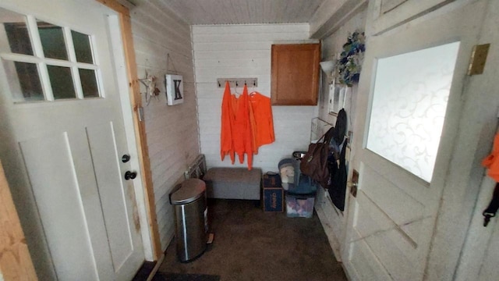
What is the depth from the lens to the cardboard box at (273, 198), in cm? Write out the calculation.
Edge pixels: (273, 187), (273, 211)
Real size parallel to the image plane ≈ 31.3 cm
Size in the image = 211 - 187 = 24 px
Focal length ≈ 200 px
Depth = focal length × real size / size in the image = 200 × 31.3 / 24 = 260.8 cm
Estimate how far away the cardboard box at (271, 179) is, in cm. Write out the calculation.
Edge pixels: (262, 179), (280, 179)
Real size parallel to the image plane ≈ 26.2 cm
Size in the image = 280 - 262 = 18 px
Depth = focal length × real size / size in the image = 200 × 26.2 / 18 = 291.1 cm
